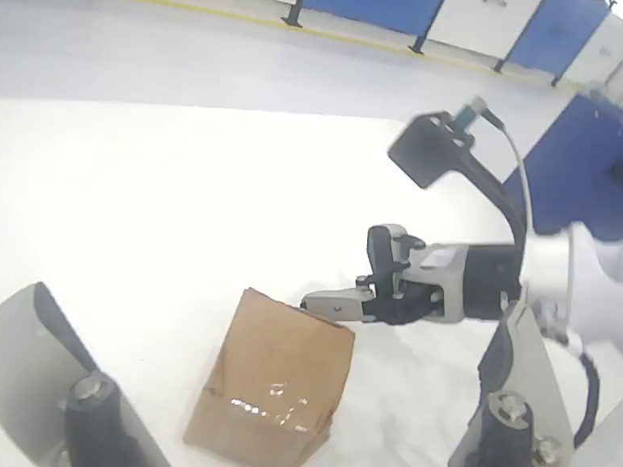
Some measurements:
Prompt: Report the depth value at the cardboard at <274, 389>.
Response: 8.6 inches

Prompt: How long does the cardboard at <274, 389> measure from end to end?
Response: 4.3 inches

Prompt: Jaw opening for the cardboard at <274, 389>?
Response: 2.9 inches

